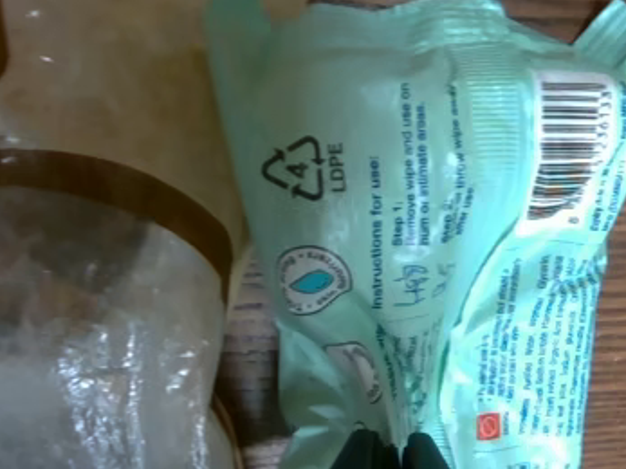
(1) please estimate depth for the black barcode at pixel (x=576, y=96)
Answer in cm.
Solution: 9.5 cm
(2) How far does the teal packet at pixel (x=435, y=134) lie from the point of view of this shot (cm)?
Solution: 8.8 cm
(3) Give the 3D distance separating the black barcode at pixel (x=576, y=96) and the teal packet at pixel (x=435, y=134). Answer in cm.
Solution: 2.6 cm
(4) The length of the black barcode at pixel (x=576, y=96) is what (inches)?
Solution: 0.9 in
